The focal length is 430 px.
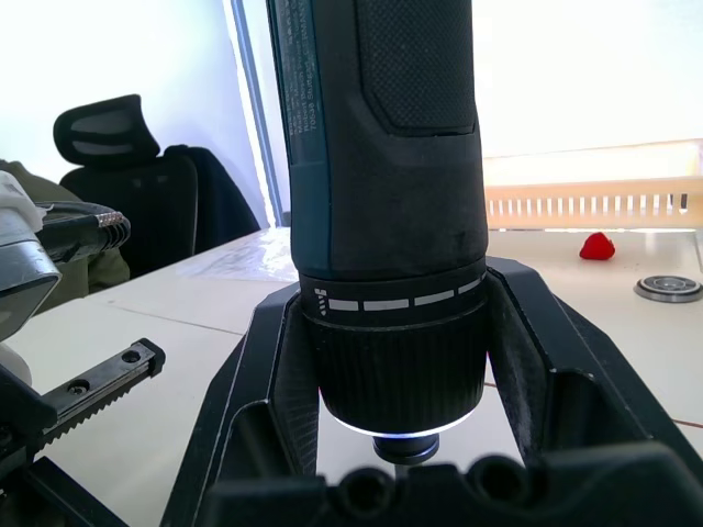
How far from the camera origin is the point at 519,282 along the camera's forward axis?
7.6 cm

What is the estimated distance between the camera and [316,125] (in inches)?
2.74

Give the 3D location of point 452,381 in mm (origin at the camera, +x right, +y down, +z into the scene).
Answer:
(19, 23, 81)

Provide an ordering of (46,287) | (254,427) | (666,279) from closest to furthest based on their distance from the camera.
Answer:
(254,427), (46,287), (666,279)

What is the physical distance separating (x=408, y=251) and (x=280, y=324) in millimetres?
25

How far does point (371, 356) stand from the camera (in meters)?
0.076

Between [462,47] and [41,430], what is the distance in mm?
155

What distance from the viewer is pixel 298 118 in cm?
7.2

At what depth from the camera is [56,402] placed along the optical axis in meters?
0.141

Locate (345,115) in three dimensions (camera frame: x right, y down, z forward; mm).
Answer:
(-1, -23, 67)

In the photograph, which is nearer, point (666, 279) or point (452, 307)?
point (452, 307)

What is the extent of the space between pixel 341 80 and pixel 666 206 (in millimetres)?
468

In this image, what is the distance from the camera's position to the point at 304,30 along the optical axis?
0.066 meters

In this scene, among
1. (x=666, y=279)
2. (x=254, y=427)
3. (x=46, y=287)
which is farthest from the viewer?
(x=666, y=279)

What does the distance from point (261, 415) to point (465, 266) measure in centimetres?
4.1

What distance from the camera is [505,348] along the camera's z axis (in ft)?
0.247

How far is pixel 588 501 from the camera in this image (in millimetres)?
48

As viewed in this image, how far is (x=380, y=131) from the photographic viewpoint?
0.219 ft

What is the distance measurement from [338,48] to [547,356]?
55 mm

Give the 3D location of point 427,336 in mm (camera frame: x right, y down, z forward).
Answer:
(13, 13, 74)

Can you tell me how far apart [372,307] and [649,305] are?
0.362 m

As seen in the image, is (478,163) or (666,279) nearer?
(478,163)
